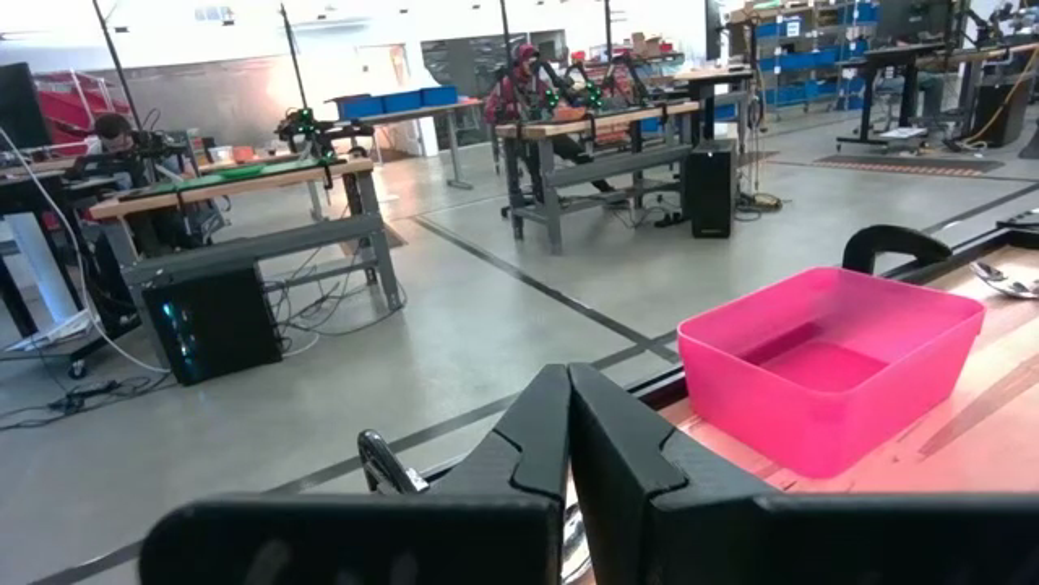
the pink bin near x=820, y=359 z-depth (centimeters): 43.7
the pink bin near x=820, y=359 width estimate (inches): 8.0
